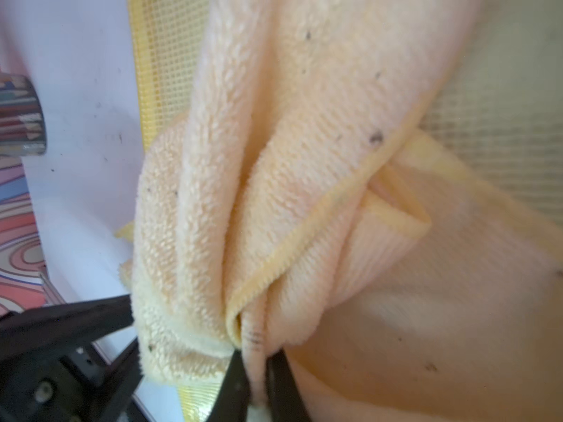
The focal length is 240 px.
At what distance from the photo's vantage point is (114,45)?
5.81 inches

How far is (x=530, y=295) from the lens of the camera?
6.9 cm

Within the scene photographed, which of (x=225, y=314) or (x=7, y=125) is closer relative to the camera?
(x=225, y=314)

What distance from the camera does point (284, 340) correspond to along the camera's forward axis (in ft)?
0.263

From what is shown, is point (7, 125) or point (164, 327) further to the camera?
point (7, 125)

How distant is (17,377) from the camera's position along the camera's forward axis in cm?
9.3

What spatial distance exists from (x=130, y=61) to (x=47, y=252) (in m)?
0.398

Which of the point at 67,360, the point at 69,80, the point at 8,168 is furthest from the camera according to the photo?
the point at 8,168

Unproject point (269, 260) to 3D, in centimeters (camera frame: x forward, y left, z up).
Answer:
(7.0, 0.4, -1.4)

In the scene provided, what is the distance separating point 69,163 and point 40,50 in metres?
0.101

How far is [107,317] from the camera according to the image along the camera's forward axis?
115mm

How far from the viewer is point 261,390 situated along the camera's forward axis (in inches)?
2.76

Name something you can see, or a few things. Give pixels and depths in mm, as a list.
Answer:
- cloth (301,146): 58 mm

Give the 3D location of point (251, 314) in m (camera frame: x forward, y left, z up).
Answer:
(0.074, 0.010, -0.031)

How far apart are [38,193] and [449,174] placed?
19.10 inches

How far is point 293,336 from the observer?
81 millimetres

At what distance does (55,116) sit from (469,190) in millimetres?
338

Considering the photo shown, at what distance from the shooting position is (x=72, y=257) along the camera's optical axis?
29.8cm
